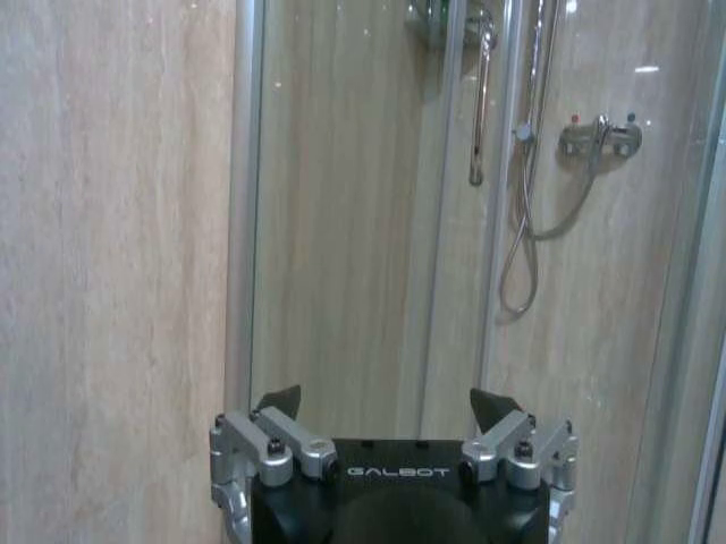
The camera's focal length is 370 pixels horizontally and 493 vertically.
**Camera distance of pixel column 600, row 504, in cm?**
83.3 cm

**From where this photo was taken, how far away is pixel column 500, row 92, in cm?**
92.4 cm

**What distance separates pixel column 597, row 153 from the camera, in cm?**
82.4 cm

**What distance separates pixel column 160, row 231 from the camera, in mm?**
433 mm

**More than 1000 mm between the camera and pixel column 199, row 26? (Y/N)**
N

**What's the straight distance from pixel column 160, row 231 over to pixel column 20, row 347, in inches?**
5.8 in

